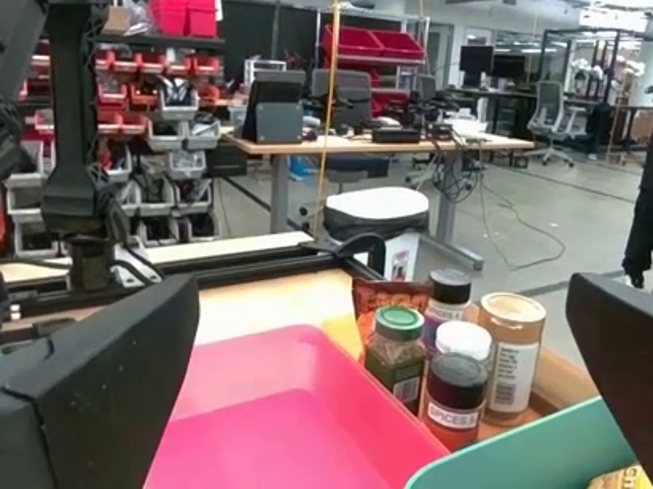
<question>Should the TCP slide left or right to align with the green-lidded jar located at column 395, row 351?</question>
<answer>Right</answer>
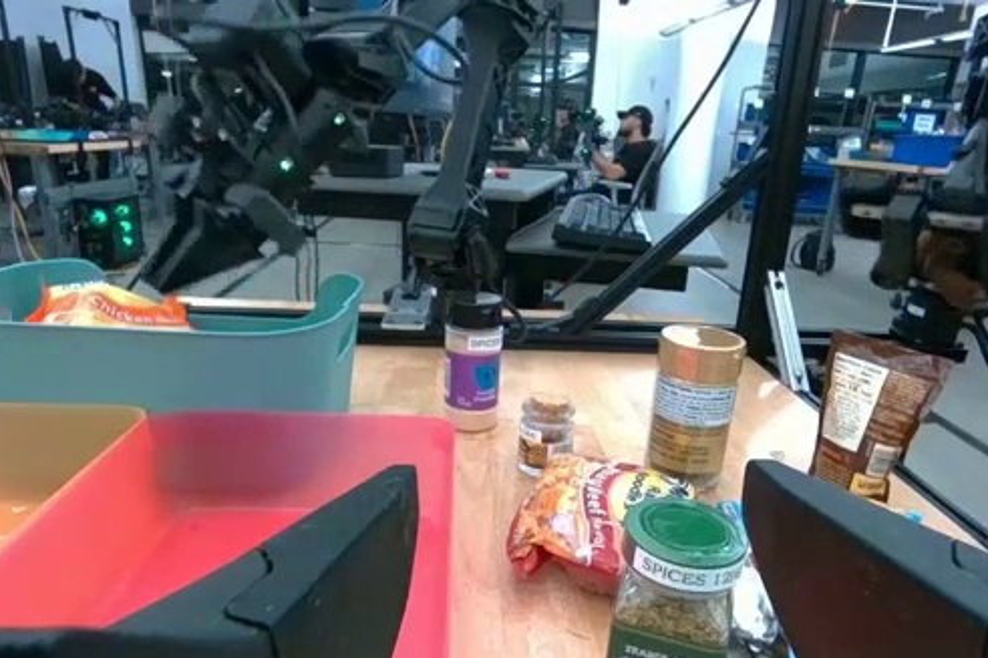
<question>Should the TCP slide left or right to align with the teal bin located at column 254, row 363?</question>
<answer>Left</answer>
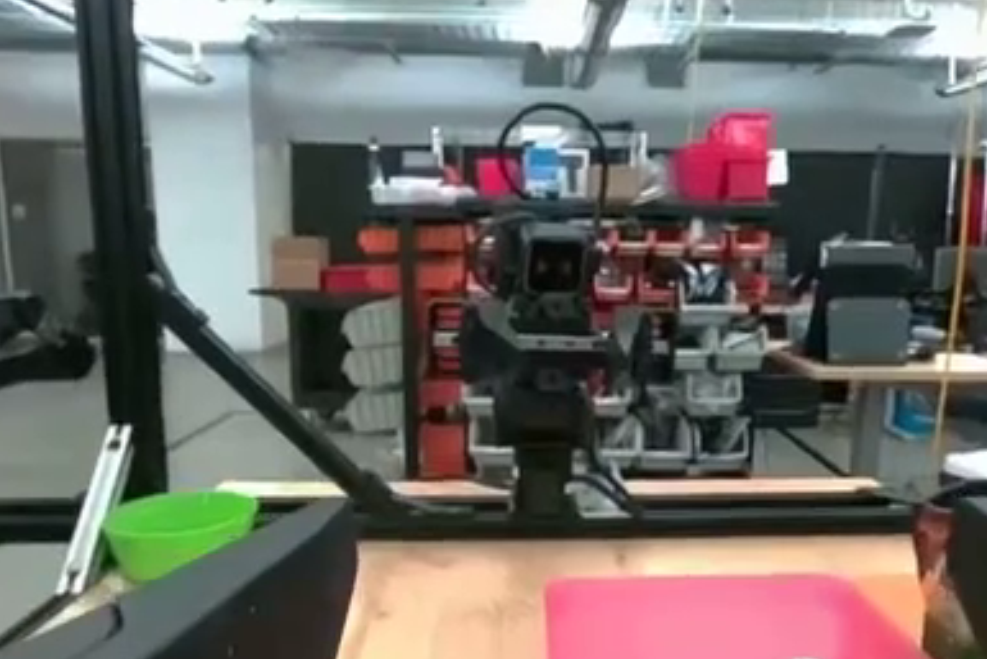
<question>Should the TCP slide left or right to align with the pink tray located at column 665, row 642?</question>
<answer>Right</answer>
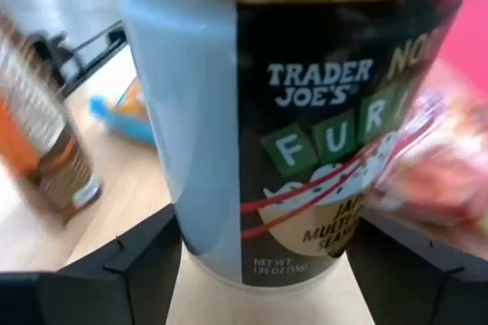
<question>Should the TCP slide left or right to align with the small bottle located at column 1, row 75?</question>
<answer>Left</answer>
